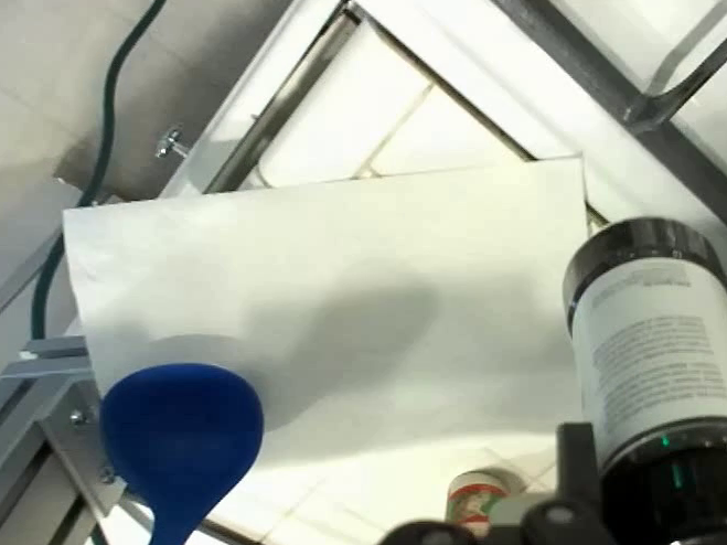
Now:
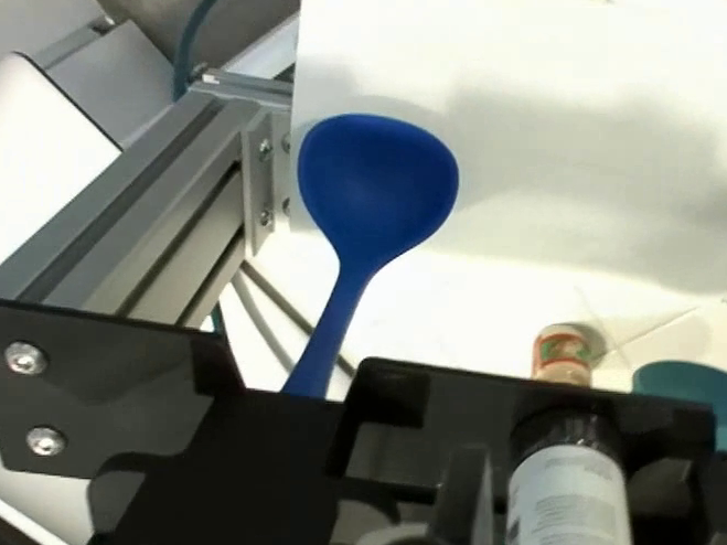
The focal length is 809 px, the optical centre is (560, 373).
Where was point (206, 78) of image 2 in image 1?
[25, 355]
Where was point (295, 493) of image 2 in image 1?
out of view
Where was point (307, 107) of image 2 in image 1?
[107, 368]
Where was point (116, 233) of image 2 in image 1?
out of view
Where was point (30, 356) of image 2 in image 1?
out of view
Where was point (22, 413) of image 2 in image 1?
out of view
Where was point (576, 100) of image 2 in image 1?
[371, 285]
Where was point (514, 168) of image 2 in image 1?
[329, 368]
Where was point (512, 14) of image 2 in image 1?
[280, 220]
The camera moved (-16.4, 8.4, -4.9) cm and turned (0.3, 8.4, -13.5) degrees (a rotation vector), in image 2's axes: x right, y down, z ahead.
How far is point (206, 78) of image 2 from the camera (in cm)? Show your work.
In image 1: (25, 355)
Lens distortion: small
Without the rotation = (25, 355) rotated by (-0.3, -8.4, 13.5) degrees = (-142, 203)
Disparity in x = -142 - 206 = -348 px
Pixels from centre = -142 - 560 = -702 px
Depth = (focal length * move right - pixels from centre * move ahead) / disparity = (809 * (-16.4) - (-702) * (-4.9)) / (-348) = (-13267.6 - 3439.8) / (-348) = -16707.4 / (-348) = 48.0 cm
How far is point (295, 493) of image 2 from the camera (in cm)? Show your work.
In image 1: out of view, so can't triangulate
Depth by eye ~ 26.2 cm
